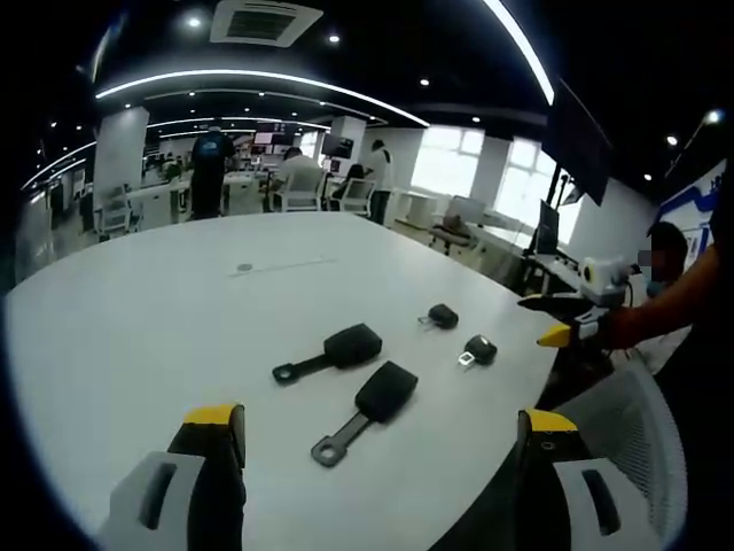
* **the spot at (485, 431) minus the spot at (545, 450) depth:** 0.20 m
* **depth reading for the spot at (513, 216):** 3.85 m
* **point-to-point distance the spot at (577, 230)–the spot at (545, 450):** 4.48 m
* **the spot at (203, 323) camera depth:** 0.32 m
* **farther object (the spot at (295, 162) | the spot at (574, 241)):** the spot at (574, 241)
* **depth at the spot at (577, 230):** 2.93 m
